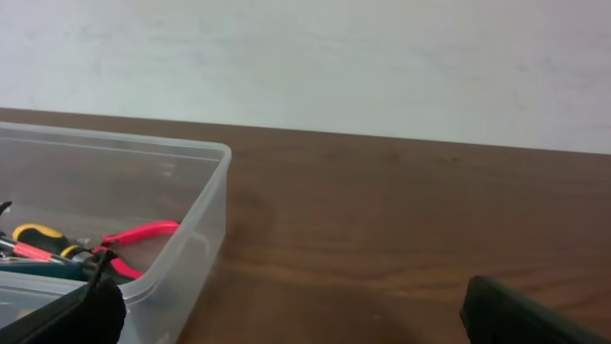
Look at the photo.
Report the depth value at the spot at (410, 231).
The spot at (410, 231) has a depth from the camera of 40 centimeters.
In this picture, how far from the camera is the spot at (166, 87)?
The distance from the camera to the spot at (166, 87) is 59 centimeters.
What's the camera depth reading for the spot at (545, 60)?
From the lens, the spot at (545, 60) is about 54 centimeters away.
